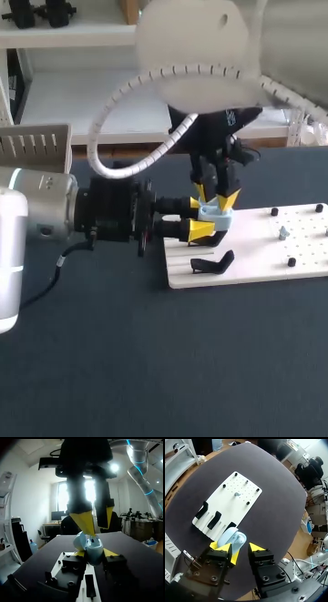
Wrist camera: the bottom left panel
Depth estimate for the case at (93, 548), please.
About 3.6 inches
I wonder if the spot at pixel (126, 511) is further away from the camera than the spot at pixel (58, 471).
Yep
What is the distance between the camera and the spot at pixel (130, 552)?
About 10.3 inches
